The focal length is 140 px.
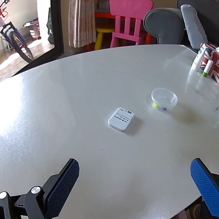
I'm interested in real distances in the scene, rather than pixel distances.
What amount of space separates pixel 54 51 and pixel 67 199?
4.941 feet

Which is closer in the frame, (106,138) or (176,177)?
(176,177)

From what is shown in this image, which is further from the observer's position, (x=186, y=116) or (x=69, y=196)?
(x=186, y=116)

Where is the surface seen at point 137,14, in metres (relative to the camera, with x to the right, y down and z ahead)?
(0.179, -0.773, 0.905)

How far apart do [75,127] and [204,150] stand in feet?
0.87

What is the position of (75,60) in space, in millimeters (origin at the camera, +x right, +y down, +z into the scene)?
(-124, -170, 446)

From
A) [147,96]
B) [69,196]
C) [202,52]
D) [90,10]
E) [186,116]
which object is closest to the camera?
[69,196]

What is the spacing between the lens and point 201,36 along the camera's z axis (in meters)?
0.53

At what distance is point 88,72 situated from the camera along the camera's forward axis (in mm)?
389

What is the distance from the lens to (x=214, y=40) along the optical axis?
0.81m

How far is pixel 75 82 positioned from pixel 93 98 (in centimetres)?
8.8

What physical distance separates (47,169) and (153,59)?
0.46m

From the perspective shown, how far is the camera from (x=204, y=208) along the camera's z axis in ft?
1.00

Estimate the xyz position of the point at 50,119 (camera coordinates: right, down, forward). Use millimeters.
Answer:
(-129, 18, 281)

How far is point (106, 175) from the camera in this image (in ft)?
0.66

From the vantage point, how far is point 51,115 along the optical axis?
0.29 metres

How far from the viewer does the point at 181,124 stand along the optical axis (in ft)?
0.86

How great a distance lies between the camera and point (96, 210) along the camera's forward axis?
0.17 metres

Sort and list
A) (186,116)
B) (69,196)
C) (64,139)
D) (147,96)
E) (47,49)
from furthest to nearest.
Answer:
(47,49) → (147,96) → (186,116) → (64,139) → (69,196)

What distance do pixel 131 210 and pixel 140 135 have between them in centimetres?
13.7

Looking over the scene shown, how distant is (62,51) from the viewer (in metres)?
1.43

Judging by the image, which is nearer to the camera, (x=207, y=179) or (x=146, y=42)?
(x=207, y=179)

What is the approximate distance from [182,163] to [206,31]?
3.830 feet
